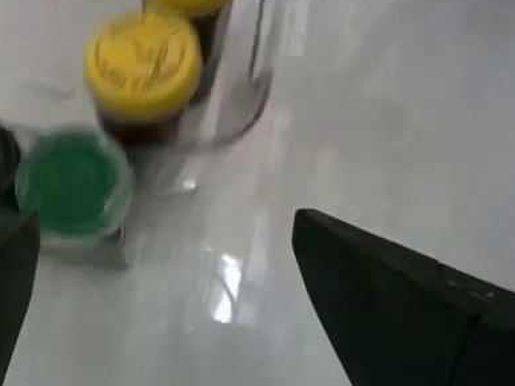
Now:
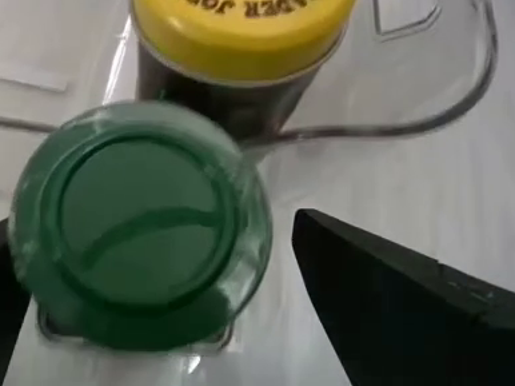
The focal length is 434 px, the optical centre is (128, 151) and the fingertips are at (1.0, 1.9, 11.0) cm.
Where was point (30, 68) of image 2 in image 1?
[45, 79]
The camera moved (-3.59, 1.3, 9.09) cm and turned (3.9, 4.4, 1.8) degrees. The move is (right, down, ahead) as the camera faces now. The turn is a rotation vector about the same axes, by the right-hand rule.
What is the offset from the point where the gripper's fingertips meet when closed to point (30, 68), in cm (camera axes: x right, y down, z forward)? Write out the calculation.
In image 1: (45, 79)
Lens distortion: small
With the camera's turn undone = (45, 79) rotated by (-3.9, -4.4, -1.8) degrees = (9, 111)
Shift in y = 111 - 68 = 43 px
Pixels from centre = 111 - 151 = -40 px
Depth = (focal length · move down - pixels from centre · move ahead) / shift = (434 · 1.3 - (-40) · 9.09) / 43 = (564.2 - (-363.6)) / 43 = 927.8 / 43 = 21.6 cm
Right of the camera = (x - centre x) · depth / focal length = (30 - 128) · 21.6 / 434 = -4.9 cm
Down from the camera = (y - centre y) · depth / focal length = (68 - 151) · 21.6 / 434 = -4.1 cm
From the fingertips = (right, down, depth) - fingertips = (-4.9, -4.1, 21.6) - (1.0, 1.9, 11.0) = (-5.9, -6.0, 10.6) cm
Is that point where the fingertips would close? no
